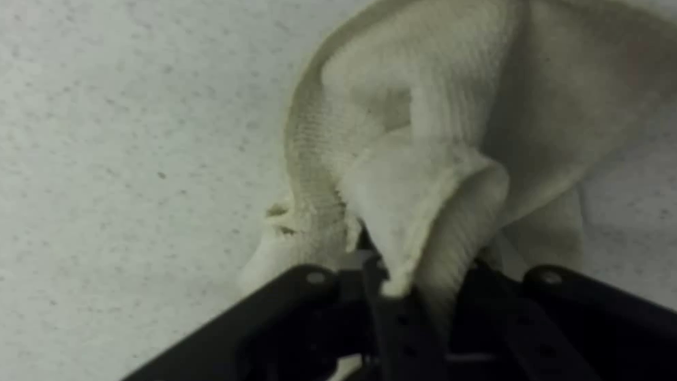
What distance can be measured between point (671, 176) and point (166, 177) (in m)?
0.174

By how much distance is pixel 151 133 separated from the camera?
0.557 feet

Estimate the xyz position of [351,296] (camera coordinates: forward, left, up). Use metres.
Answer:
(0.124, -0.003, -0.026)

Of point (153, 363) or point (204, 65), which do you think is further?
point (204, 65)

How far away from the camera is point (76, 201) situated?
0.186 meters

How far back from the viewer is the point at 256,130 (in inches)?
6.63

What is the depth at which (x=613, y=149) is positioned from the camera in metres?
0.167

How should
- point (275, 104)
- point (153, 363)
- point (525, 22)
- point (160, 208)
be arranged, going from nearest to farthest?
point (153, 363), point (525, 22), point (275, 104), point (160, 208)

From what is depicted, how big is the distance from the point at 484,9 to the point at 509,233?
3.06 inches

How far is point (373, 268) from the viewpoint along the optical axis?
0.418 feet

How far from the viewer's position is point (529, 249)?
18.1 cm

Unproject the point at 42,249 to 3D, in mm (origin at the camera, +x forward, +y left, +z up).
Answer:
(199, 122, -24)

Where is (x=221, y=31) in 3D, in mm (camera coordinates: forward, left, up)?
(150, 36, 49)

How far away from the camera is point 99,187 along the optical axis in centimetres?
18.2

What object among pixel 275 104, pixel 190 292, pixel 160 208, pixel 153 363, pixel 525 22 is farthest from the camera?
pixel 190 292

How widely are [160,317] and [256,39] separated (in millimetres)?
135

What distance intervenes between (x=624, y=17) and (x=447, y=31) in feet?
0.160

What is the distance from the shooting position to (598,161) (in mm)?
170

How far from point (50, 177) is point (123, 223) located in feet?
0.103

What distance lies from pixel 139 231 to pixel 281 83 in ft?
0.283

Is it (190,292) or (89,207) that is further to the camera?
(190,292)

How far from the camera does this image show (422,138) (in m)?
0.139

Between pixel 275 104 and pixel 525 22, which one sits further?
pixel 275 104
